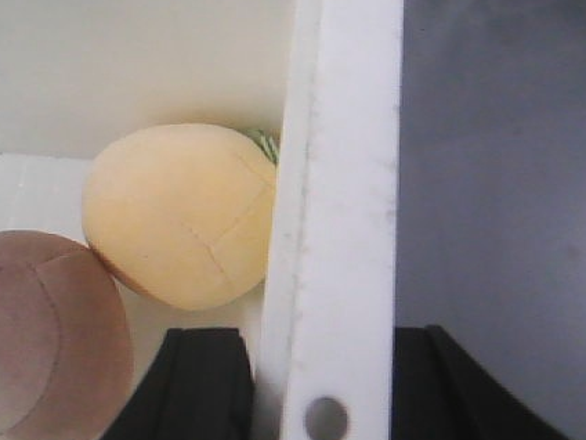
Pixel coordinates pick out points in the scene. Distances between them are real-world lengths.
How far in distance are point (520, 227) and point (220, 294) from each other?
42.24 inches

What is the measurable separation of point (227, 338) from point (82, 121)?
23.8cm

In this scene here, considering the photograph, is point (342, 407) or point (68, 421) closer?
point (342, 407)

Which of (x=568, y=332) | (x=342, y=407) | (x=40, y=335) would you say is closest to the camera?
(x=342, y=407)

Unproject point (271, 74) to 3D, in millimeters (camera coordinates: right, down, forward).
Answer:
(-9, -60, 279)

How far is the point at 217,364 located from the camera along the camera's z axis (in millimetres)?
103

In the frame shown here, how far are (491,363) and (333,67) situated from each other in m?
1.155

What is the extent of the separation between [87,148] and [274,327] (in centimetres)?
26.2

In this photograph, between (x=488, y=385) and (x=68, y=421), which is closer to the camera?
(x=488, y=385)

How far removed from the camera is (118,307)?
0.925 ft

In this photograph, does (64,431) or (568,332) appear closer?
(64,431)

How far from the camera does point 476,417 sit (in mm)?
86

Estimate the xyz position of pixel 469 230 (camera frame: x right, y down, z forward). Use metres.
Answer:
(0.325, 0.019, 1.261)

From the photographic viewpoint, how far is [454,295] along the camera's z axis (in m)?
1.228

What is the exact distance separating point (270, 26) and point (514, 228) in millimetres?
1087

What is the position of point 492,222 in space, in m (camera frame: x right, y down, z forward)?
(0.369, 0.004, 1.262)

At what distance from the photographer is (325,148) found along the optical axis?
0.112 m

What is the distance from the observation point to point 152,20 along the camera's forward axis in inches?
10.03

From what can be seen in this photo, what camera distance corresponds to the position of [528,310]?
1206mm

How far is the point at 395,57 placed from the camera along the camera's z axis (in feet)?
0.394

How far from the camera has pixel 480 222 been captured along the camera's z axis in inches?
49.67

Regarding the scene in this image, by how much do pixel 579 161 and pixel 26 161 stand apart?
115.6cm

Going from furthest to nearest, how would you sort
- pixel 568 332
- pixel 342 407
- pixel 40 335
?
pixel 568 332 > pixel 40 335 > pixel 342 407
